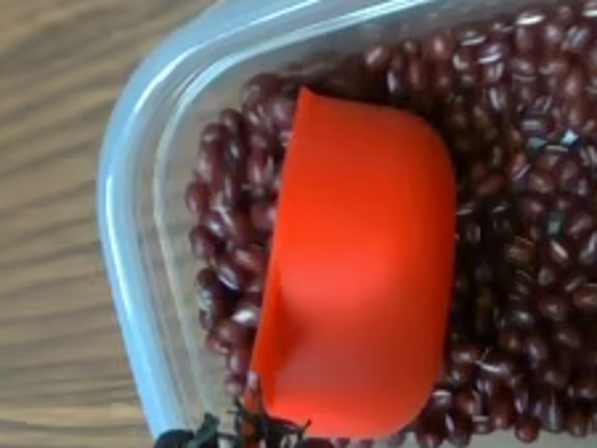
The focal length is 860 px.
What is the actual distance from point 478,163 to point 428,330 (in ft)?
0.13

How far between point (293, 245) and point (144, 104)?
0.04m

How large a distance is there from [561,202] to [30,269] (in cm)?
17.2

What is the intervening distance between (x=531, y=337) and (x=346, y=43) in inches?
2.78

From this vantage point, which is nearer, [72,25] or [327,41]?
[327,41]

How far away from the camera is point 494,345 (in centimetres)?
18.2

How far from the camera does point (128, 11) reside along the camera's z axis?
0.773 feet

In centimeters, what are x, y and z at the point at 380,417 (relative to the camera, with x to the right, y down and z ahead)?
(1.4, 3.3, 15.1)

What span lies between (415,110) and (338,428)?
0.06 meters

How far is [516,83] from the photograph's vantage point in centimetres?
16.7

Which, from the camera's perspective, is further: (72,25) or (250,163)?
(72,25)

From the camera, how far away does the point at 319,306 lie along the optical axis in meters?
0.14

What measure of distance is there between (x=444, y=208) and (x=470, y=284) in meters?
0.03

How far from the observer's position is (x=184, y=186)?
6.70 inches

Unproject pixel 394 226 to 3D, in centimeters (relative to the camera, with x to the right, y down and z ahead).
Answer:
(1.6, 0.0, 14.5)

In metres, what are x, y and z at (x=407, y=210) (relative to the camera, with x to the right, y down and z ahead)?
(0.018, -0.002, 0.147)

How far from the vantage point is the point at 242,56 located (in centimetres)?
15.5

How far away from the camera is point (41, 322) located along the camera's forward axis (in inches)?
10.85

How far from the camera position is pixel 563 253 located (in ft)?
0.56

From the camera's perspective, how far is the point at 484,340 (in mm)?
182
